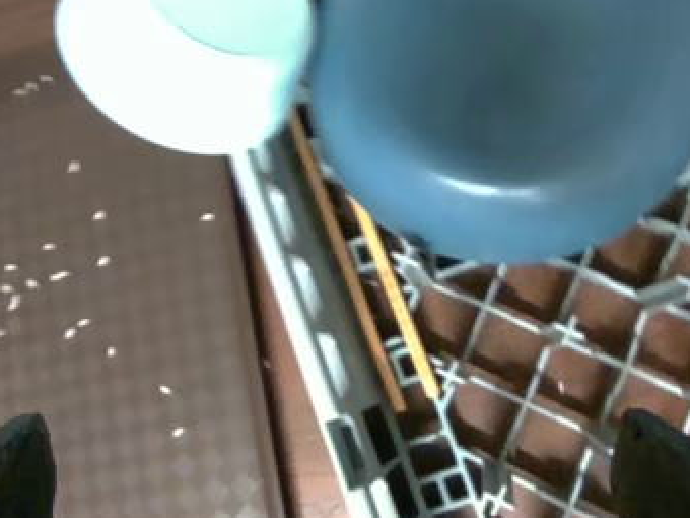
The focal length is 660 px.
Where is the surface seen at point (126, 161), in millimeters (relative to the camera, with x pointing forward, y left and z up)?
(436, 146, 65)

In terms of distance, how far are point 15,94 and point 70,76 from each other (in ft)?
0.146

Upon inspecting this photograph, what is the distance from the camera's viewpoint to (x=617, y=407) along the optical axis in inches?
13.66

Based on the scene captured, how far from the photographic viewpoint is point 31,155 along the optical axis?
45.3 centimetres

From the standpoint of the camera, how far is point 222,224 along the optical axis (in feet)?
1.359

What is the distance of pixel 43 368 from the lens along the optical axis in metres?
0.427

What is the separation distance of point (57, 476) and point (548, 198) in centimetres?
34.0

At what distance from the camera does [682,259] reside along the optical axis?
348 millimetres

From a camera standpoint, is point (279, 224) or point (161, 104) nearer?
point (161, 104)

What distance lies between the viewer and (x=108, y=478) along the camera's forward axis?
407mm

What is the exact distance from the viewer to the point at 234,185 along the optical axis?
0.418 metres

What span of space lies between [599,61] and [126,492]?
35.2 centimetres

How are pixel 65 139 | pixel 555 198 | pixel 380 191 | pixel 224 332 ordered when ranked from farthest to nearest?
pixel 65 139 → pixel 224 332 → pixel 380 191 → pixel 555 198

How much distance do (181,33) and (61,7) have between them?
70 mm

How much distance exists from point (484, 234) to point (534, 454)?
13.7cm

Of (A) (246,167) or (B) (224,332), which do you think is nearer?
(A) (246,167)

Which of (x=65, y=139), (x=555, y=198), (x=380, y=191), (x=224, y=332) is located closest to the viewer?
(x=555, y=198)

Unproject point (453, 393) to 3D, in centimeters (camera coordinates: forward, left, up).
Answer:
(36.5, -5.9, -7.3)

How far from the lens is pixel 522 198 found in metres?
0.274

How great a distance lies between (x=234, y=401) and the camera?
397 millimetres

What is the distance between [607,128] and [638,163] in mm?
19

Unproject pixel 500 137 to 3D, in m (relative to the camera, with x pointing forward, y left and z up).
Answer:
(0.276, -0.065, 0.051)

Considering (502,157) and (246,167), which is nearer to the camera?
(502,157)
